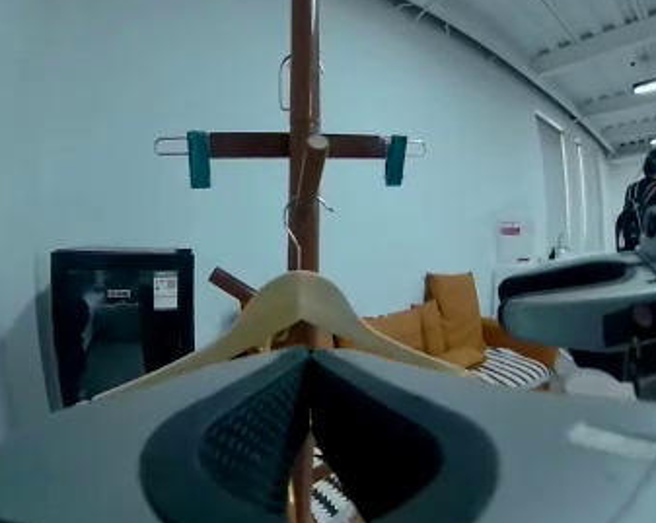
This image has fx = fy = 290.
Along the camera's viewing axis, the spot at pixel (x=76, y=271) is 610 mm out.
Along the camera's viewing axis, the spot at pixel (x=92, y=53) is 793 mm out.
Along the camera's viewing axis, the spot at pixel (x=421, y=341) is 1586 mm out.
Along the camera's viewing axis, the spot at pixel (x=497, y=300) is 2251 mm out.
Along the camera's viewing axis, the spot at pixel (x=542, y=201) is 2804 mm out.
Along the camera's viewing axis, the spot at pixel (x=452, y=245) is 1960 mm out.
